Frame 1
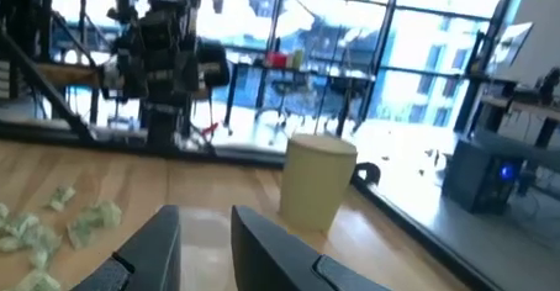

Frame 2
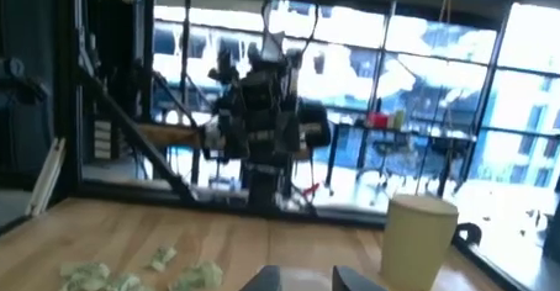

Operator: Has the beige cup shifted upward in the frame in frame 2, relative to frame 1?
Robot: no
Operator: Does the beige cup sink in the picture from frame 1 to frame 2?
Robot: yes
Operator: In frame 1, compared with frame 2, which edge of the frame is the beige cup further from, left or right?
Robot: right
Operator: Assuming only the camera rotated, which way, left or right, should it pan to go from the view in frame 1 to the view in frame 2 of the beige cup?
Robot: left
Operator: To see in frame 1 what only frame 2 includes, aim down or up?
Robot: up
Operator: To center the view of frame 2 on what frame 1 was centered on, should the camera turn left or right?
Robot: right
